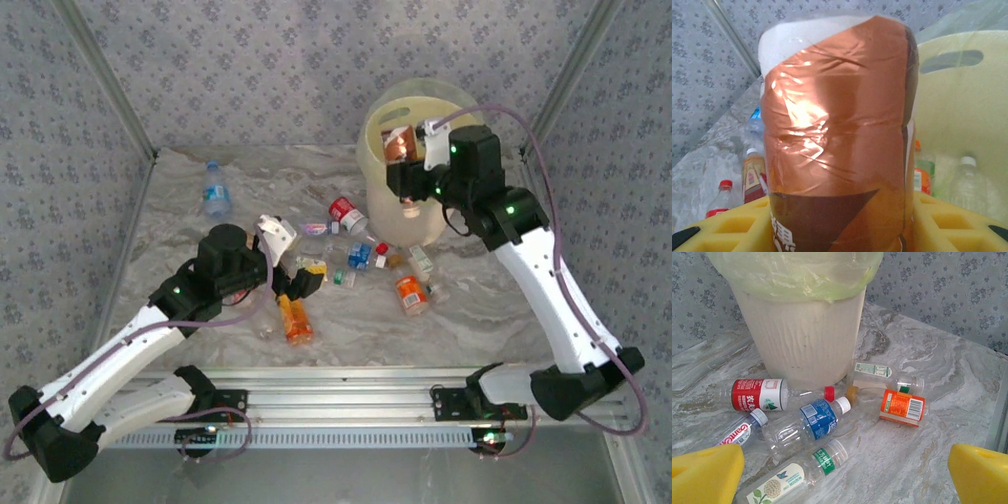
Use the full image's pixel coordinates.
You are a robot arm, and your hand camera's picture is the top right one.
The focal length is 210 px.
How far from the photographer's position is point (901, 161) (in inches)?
2.40

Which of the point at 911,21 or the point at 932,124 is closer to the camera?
the point at 932,124

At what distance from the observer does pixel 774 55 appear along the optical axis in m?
0.058

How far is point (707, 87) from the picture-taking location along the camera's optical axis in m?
0.733

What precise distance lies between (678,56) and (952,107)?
775 millimetres

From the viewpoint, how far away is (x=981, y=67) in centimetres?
29.8

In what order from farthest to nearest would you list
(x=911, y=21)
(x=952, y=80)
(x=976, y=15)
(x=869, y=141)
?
(x=911, y=21) → (x=952, y=80) → (x=976, y=15) → (x=869, y=141)

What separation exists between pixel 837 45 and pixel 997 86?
0.345 meters

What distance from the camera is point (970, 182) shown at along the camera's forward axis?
0.424 meters

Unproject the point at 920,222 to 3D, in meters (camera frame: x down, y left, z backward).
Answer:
(0.033, -0.027, -0.070)

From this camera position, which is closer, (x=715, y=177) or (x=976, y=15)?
(x=976, y=15)

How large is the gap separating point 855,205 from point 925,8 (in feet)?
1.565

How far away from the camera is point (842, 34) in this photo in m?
0.054

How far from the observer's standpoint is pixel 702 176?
59.7 centimetres

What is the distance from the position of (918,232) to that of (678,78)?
2.669ft

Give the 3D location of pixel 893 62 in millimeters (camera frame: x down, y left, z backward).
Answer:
(-18, -15, -58)

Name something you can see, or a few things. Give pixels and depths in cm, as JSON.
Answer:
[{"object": "bottle", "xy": [834, 132], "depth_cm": 5.5}, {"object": "white cap", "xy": [968, 161], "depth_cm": 43.3}]

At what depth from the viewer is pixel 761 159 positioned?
1.733ft
